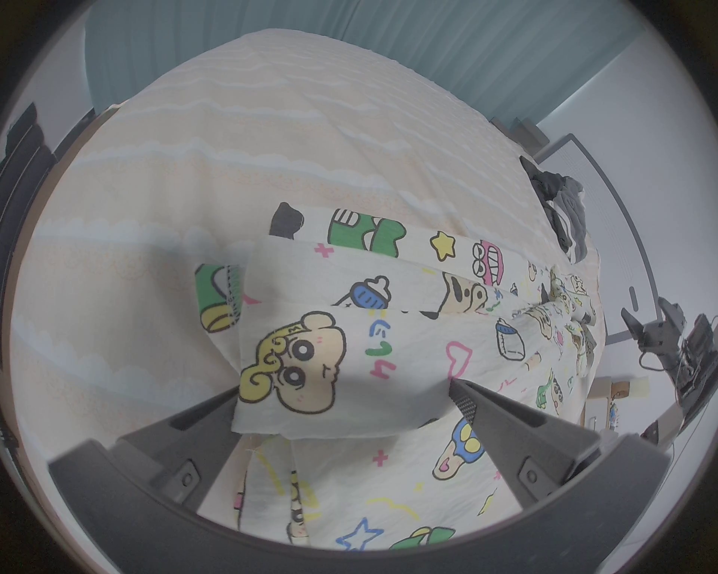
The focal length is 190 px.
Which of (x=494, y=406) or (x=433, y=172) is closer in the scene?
(x=494, y=406)

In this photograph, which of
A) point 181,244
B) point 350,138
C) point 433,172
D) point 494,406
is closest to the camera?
point 494,406

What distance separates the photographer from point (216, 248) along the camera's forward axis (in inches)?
3.34

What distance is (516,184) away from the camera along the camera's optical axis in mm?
388

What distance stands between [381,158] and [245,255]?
0.492ft

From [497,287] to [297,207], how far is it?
0.560ft

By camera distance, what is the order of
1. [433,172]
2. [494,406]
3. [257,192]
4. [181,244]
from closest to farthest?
[494,406]
[181,244]
[257,192]
[433,172]

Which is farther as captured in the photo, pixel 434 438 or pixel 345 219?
pixel 345 219

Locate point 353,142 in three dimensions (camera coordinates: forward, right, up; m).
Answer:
(0.155, -0.005, 0.135)

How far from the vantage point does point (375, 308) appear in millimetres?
85

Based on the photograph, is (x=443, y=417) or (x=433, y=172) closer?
(x=443, y=417)

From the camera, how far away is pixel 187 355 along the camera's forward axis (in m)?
0.065

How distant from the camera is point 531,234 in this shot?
286mm

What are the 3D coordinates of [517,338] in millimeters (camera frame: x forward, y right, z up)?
(105, 106, -34)

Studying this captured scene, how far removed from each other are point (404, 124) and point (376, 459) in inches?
13.76

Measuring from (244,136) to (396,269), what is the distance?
15.7 centimetres

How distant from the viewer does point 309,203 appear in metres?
0.115

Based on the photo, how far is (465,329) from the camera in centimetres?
9.7

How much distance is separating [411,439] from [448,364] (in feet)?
0.136

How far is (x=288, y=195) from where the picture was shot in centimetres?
11.1

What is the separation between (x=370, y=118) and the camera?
0.615ft

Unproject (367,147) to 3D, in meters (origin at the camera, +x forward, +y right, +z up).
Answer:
(0.160, 0.008, 0.134)
